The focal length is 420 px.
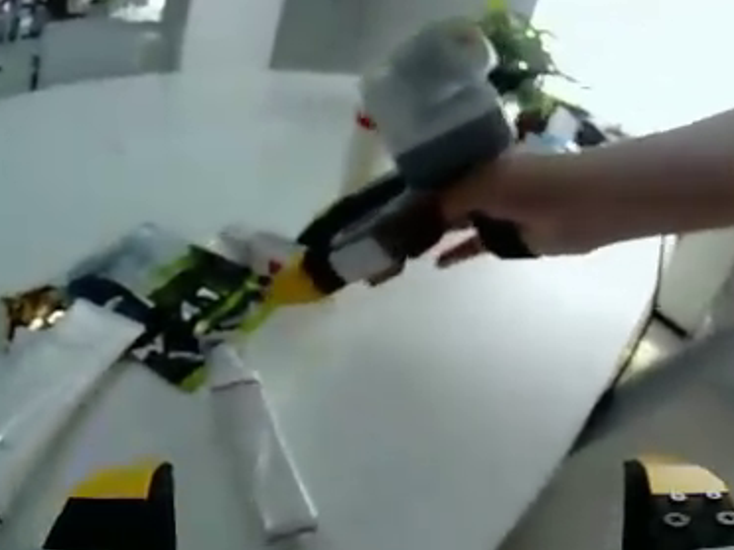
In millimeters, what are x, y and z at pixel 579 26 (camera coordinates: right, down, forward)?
(1194, -1444, 1867)

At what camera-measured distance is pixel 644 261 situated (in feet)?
1.854

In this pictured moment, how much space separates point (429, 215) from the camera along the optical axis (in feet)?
0.720

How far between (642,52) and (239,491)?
255.9 centimetres

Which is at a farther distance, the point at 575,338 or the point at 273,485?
the point at 575,338

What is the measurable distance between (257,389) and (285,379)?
0.043 meters

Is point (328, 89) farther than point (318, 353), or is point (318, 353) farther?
point (328, 89)

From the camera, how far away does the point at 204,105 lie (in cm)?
71.0

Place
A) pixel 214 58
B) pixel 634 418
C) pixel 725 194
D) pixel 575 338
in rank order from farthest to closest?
pixel 214 58, pixel 575 338, pixel 634 418, pixel 725 194

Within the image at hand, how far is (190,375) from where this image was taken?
0.747 feet

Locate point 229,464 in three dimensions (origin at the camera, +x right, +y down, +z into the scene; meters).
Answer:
(-0.071, 0.096, 0.190)

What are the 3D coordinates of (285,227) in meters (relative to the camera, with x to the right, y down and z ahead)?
(-0.078, -0.045, 0.394)

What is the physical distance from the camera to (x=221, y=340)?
25.7cm

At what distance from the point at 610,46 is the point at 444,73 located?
2412mm

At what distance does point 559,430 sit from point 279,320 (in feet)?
0.690

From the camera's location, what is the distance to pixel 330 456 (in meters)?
0.208

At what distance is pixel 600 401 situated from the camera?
0.983 ft

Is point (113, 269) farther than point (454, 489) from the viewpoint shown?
Yes

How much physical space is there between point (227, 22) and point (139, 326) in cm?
279.0

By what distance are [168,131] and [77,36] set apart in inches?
30.64

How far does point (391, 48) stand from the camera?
8.744 feet

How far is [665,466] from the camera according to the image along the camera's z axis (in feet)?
0.269

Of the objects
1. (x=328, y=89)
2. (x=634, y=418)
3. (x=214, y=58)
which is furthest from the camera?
(x=214, y=58)
